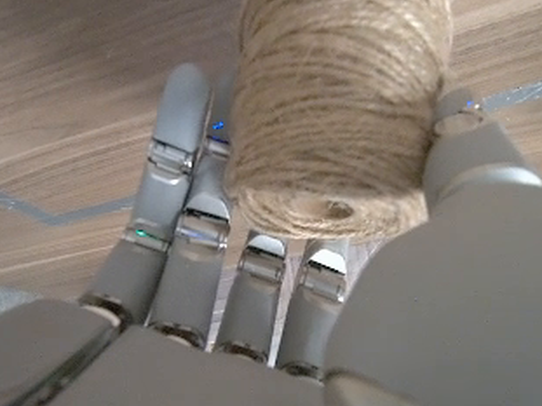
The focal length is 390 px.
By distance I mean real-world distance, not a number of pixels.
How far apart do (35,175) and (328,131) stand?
27.4cm

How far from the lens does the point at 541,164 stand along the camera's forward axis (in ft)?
1.180

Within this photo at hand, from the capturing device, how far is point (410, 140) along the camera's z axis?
0.313 ft

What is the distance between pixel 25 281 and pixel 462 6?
569 mm

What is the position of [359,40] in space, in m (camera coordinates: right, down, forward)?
(0.021, -0.034, 0.095)

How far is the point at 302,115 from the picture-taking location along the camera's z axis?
9.5cm

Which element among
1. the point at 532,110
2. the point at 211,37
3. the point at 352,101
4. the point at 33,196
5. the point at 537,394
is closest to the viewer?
the point at 537,394

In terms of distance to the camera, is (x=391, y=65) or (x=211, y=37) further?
(x=211, y=37)

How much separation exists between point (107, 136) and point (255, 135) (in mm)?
195

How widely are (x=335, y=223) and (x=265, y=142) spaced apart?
2.9 cm

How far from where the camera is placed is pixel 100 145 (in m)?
0.270

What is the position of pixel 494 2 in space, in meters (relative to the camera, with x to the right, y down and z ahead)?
(0.108, -0.088, 0.200)

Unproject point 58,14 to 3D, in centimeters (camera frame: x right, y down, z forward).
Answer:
(-9.3, -7.4, 18.3)

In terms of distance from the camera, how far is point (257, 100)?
10.0 centimetres

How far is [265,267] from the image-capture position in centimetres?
13.1

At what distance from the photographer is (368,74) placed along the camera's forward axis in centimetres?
9.4

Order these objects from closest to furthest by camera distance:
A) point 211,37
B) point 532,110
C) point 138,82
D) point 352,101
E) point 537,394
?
point 537,394 < point 352,101 < point 211,37 < point 138,82 < point 532,110

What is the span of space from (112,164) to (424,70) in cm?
24.6

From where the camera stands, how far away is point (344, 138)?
3.65 inches

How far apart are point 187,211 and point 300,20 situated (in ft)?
0.178

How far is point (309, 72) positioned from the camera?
0.095 m

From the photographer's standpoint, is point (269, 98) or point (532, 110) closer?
point (269, 98)

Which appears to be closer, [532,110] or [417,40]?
[417,40]
